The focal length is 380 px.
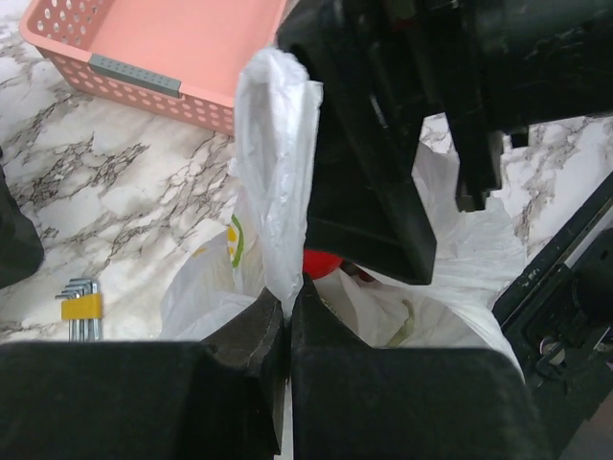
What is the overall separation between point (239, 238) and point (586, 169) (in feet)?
1.662

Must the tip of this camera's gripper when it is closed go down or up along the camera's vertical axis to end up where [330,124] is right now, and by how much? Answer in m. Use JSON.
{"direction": "up", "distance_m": 0.051}

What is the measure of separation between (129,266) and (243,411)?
0.353 m

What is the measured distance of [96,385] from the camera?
0.032 metres

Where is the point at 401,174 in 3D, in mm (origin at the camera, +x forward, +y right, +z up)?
(102, 25, 16)

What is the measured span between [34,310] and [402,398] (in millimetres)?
408

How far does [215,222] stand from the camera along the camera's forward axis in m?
0.391

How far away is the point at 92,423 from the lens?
3.0 centimetres

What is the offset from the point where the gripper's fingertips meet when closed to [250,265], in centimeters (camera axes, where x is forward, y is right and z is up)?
(6.3, -2.7, 0.1)

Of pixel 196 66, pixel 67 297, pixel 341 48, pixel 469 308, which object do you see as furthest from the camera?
pixel 196 66

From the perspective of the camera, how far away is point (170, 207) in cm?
38.7

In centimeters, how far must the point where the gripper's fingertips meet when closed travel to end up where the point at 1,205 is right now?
24.7

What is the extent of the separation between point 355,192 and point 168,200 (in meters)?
0.302

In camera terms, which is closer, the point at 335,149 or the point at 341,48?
the point at 341,48

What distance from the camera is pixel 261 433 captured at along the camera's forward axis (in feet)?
0.213

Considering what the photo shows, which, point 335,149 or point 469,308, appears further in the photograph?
point 469,308

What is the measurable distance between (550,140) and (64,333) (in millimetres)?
611

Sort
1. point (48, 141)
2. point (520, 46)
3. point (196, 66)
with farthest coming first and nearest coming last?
point (196, 66) > point (48, 141) > point (520, 46)

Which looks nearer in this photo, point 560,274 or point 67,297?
point 67,297

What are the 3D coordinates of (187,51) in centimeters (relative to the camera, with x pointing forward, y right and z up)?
(43.6, -14.3, 21.5)

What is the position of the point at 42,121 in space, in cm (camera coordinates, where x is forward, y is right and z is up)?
(38.8, -27.9, 11.8)

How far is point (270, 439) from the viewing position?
7.3 centimetres

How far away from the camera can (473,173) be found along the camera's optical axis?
0.128m

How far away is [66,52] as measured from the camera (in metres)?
0.323

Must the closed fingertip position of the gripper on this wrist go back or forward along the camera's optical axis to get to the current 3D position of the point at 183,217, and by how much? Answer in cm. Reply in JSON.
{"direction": "forward", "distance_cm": 23.8}

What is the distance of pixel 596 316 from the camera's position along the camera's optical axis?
0.412 metres

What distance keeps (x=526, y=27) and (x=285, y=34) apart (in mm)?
66
